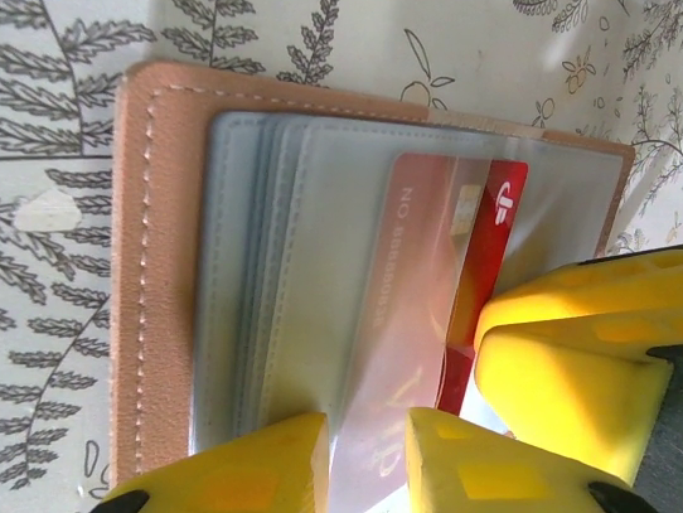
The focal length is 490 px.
Query: Could you work out the distance between pixel <91, 492> and pixel <177, 286>, in mm?
Result: 41
Query: Distance, pixel <660, 35> to the card holder @ <159, 266>, in mm?
Result: 176
Query: Please report the distance between the lens and the card holder @ <159, 266>. Answer in mm.
Result: 70
Query: I want to know how far pixel <639, 39> is from pixel <652, 34>. Answer in mm.
Result: 9
Query: How far apart, point to point, are pixel <527, 279> and pixel <103, 323>, in mm?
Result: 110
